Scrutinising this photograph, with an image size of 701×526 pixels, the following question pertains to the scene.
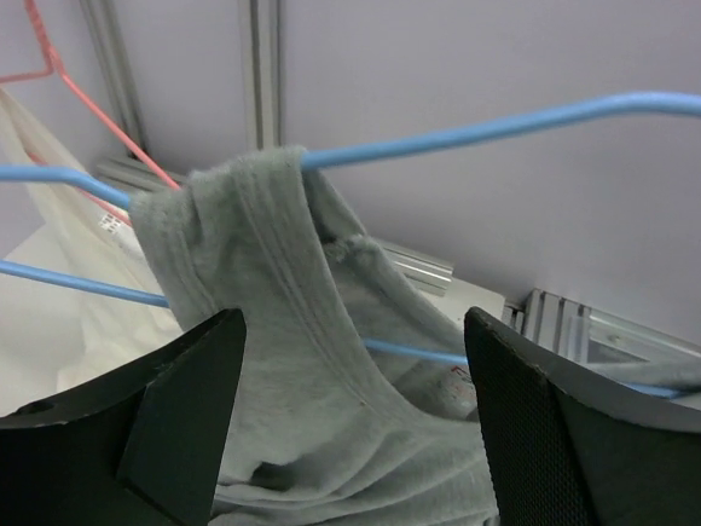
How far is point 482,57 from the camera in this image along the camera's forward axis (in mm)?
486

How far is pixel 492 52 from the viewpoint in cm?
47.9

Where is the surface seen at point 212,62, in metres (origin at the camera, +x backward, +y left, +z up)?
(-0.664, 0.197, 0.285)

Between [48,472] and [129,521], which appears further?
[129,521]

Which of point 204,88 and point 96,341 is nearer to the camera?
point 96,341

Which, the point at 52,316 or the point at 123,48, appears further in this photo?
the point at 123,48

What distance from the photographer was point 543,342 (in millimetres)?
683

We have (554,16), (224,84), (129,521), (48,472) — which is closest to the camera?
(48,472)

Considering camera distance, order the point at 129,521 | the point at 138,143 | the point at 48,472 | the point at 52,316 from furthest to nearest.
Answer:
1. the point at 138,143
2. the point at 52,316
3. the point at 129,521
4. the point at 48,472

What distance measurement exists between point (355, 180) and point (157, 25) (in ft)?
1.159

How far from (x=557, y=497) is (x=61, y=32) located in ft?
2.607

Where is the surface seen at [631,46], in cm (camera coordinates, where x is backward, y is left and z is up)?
(-42.9, -25.8, 19.8)

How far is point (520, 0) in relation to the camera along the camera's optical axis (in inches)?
17.08

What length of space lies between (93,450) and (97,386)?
0.023m

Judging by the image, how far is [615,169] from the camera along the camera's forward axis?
0.530m

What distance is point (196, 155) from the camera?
2.679 ft

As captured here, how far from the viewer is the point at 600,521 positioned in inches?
2.73

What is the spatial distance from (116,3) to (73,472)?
30.26 inches

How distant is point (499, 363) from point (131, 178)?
2.602 feet

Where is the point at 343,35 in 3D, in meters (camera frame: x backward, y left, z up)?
(-0.525, 0.008, 0.255)

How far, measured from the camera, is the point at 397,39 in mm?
505

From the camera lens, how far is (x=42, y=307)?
635 mm

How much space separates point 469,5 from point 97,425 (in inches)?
19.55
